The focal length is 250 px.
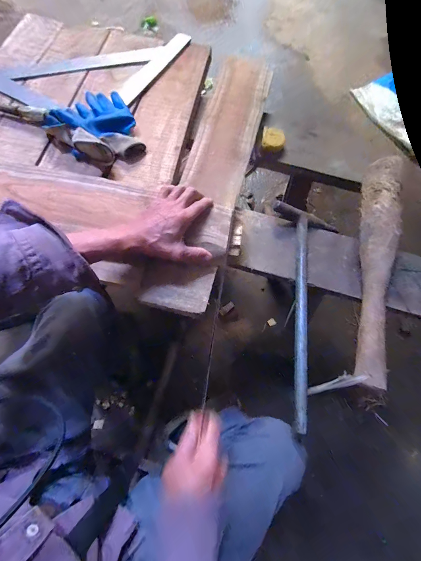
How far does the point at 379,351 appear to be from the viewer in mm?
418

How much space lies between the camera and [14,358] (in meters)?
0.42

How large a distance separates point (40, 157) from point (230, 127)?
0.41m

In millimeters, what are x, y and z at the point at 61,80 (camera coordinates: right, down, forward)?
(-356, -477, 598)

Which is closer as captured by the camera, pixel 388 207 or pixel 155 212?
pixel 155 212

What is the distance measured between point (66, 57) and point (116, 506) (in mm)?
958

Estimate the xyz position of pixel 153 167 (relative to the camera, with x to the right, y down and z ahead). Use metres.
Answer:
(-0.122, -0.240, 0.533)

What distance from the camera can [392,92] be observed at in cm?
130.2

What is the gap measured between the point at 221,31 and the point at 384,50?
991 mm

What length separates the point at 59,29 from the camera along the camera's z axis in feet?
2.17

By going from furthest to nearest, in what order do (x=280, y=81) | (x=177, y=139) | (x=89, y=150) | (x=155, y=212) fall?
(x=280, y=81) > (x=177, y=139) > (x=89, y=150) > (x=155, y=212)

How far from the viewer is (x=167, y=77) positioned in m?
0.61

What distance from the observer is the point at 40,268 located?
0.31 metres

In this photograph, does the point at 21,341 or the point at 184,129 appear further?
the point at 184,129

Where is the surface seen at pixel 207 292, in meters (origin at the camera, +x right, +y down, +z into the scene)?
(-0.005, 0.021, 0.451)

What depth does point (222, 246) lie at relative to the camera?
17.33 inches

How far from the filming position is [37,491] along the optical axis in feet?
1.20

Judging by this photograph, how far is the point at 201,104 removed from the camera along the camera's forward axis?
0.60 meters

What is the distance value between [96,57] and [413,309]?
91.3 centimetres

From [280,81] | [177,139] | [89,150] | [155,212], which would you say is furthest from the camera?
[280,81]

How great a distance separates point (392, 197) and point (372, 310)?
23.1 centimetres

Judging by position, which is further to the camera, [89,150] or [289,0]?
[289,0]

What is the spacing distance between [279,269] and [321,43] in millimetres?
1715
